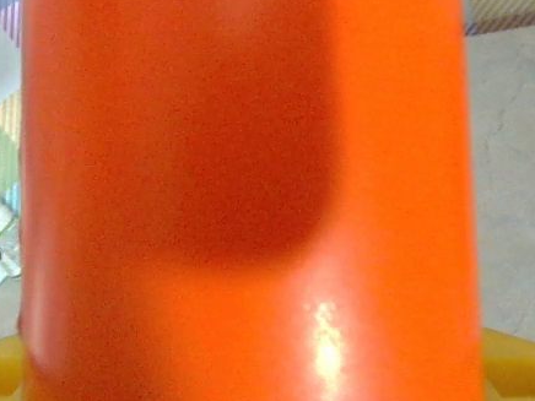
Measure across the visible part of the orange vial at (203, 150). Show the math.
Physical span ≈ 5.1 cm
Endpoints: (22, 150), (468, 150)
Span in pixels = 468 - 22 = 446 px
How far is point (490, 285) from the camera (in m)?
0.319
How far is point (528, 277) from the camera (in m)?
0.311
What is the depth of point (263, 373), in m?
0.045
